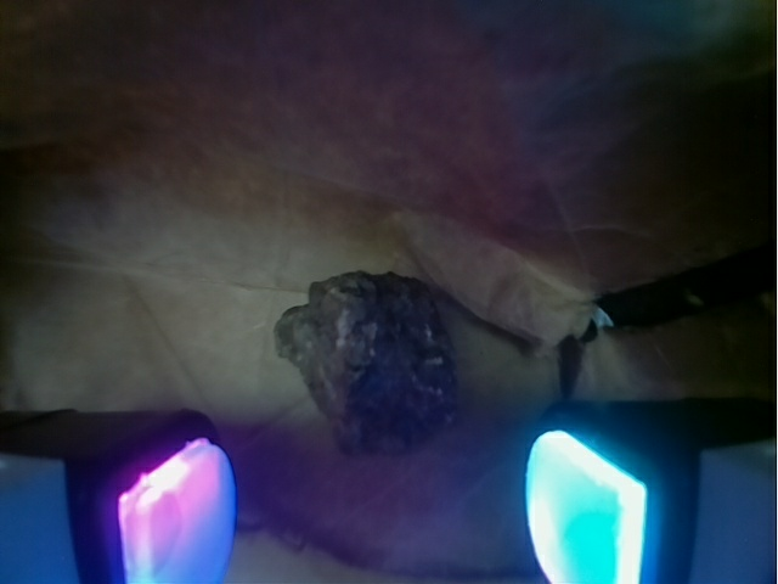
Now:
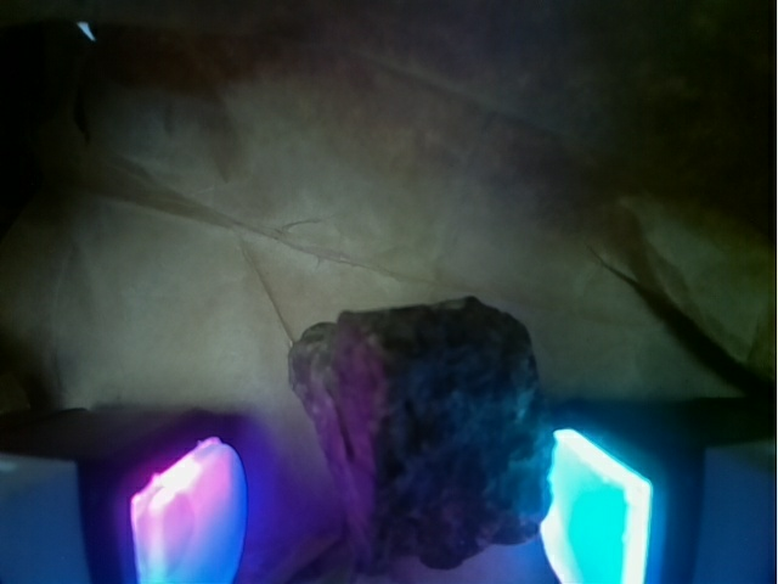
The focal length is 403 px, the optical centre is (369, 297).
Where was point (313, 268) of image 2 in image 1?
[180, 289]
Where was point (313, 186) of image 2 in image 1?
[173, 227]
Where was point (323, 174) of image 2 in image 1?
[180, 217]
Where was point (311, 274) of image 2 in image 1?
[180, 294]
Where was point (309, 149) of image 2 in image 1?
[166, 199]
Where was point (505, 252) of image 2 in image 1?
[325, 259]
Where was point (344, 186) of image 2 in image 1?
[197, 224]
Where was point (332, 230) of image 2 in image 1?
[192, 259]
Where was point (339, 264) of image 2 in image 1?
[201, 284]
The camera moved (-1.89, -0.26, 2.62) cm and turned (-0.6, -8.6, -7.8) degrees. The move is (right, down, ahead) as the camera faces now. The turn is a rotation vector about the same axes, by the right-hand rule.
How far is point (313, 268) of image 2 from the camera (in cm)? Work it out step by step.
Match in image 1: (180, 289)
Lens distortion: small
Without the rotation = (180, 289) rotated by (0.6, 8.6, 7.8) degrees = (252, 265)
Parallax in x = 252 − 313 = -61 px
Pixels from centre = 252 − 369 = -117 px
Depth = (focal length × move right − pixels from centre × move ahead) ÷ parallax = (403 × (-1.89) − (-117) × 2.62) ÷ (-61) = (-761.67 − (-306.54)) ÷ (-61) = -455.13 ÷ (-61) = 7.5 cm
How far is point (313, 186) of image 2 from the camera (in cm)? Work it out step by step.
Match in image 1: (173, 227)
Lens distortion: small
Without the rotation = (173, 227) rotated by (0.6, 8.6, 7.8) degrees = (253, 206)
Parallax in x = 253 − 313 = -60 px
Pixels from centre = 253 − 369 = -116 px
Depth = (focal length × move right − pixels from centre × move ahead) ÷ parallax = (403 × (-1.89) − (-116) × 2.62) ÷ (-60) = (-761.67 − (-303.92)) ÷ (-60) = -457.75 ÷ (-60) = 7.6 cm
